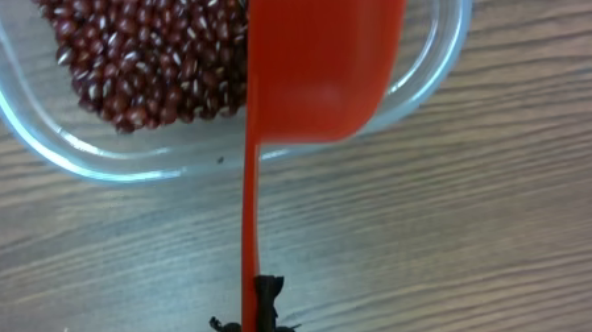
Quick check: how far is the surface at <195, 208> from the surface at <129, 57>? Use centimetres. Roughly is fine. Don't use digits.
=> ten centimetres
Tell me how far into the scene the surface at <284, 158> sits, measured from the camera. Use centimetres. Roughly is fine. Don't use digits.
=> twenty-four centimetres
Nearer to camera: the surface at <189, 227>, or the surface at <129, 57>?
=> the surface at <129, 57>
